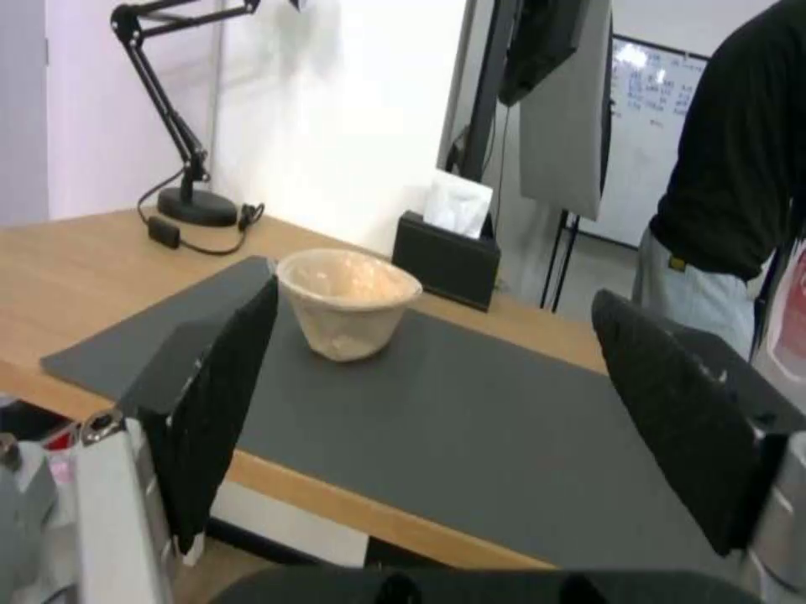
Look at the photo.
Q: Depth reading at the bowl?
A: About 16.8 inches.
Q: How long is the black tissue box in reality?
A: About 7.7 inches.
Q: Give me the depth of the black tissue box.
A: About 30.4 inches.
